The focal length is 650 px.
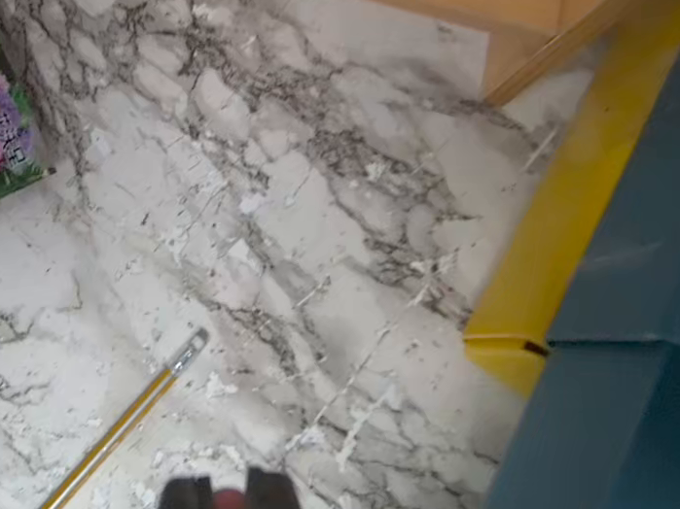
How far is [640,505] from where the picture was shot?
0.867 ft

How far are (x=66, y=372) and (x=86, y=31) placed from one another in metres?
0.16

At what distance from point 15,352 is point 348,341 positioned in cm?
15.9

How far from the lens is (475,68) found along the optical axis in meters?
0.37

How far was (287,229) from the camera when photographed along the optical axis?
1.084 feet

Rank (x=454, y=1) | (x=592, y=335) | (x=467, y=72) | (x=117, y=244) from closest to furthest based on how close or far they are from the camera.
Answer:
(x=592, y=335)
(x=454, y=1)
(x=117, y=244)
(x=467, y=72)

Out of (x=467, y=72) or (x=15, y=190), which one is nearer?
(x=15, y=190)

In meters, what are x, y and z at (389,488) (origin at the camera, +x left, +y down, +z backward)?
(-0.019, 0.097, -0.329)

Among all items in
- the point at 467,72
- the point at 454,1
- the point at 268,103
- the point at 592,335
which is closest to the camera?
the point at 592,335

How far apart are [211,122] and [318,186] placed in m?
0.06

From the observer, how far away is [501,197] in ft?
1.18

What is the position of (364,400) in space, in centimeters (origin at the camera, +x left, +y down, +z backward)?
(-0.8, 6.2, -33.1)

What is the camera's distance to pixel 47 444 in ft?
0.96

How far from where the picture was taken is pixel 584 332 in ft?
0.80

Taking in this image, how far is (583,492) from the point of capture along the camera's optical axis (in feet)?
0.69

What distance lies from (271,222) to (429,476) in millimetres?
130

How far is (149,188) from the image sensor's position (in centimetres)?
31.5

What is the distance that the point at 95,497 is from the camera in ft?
0.97

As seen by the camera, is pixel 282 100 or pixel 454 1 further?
pixel 282 100

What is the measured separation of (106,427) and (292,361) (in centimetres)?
9.1

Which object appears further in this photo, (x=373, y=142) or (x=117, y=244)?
(x=373, y=142)

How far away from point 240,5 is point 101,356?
0.605 ft

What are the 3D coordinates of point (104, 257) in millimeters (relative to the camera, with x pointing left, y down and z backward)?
(115, 2, -306)
